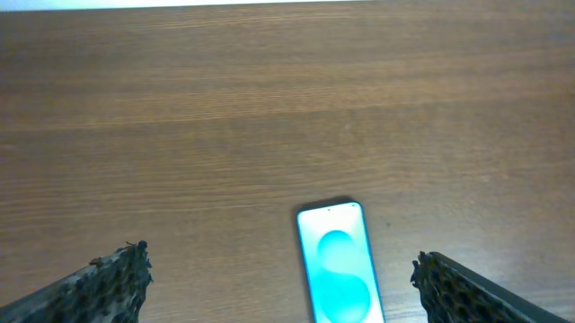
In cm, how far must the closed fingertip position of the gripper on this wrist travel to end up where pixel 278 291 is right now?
24.8

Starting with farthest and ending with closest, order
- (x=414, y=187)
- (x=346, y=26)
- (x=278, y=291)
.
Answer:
(x=346, y=26) > (x=414, y=187) > (x=278, y=291)

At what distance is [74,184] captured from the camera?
0.318m

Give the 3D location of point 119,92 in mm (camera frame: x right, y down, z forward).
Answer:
(-197, -81, 338)

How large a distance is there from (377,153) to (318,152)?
0.239 ft

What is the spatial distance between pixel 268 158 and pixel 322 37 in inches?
6.78

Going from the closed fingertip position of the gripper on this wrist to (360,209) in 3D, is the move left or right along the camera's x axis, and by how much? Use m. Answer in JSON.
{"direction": "right", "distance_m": 0.084}

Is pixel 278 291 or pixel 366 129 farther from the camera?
pixel 366 129

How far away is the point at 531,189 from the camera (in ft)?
1.191

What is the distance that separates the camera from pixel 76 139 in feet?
1.068

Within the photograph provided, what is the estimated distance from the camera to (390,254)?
0.335 meters

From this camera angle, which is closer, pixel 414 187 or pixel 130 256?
pixel 130 256

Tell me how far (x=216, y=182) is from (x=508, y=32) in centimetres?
43.9

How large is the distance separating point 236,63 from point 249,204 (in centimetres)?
17.2

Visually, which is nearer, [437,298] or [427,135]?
[437,298]

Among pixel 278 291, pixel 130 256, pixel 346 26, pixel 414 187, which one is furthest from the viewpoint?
pixel 346 26

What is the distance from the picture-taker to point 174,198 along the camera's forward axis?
1.064 ft

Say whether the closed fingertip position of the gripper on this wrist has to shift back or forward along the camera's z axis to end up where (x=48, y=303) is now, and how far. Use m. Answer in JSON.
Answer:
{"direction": "back", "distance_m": 0.036}

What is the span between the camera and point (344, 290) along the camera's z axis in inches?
12.40

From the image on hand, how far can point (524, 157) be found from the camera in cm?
36.9

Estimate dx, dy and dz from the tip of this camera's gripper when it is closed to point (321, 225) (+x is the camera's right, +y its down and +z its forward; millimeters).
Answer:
(38, 37, 230)

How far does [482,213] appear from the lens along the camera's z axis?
1.155 feet

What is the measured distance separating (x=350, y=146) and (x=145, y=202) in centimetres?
24.3

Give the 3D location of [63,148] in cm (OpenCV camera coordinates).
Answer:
(-25.1, -1.5, 32.3)

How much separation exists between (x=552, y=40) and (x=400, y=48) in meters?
0.223

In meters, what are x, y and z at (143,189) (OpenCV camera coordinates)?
(-0.161, 0.031, 0.323)

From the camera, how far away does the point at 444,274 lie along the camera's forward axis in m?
0.085
